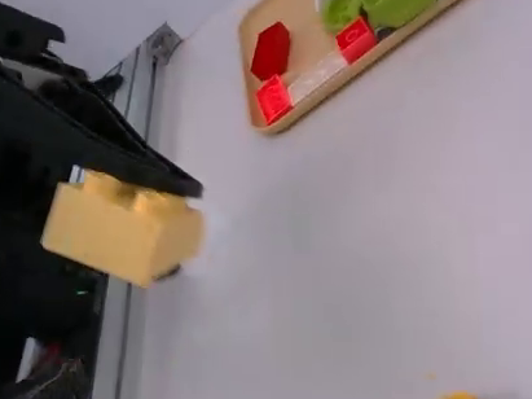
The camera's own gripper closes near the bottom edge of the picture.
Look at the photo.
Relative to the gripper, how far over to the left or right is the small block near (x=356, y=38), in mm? For the small block near (x=356, y=38): 16 mm to the right.
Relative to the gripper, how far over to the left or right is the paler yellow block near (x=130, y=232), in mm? For the paler yellow block near (x=130, y=232): 57 mm to the left.
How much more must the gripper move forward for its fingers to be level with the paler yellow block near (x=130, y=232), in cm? Roughly 5.0 cm ahead of the tips.
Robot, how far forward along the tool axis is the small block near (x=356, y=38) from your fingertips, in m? That'd be 0.374 m.
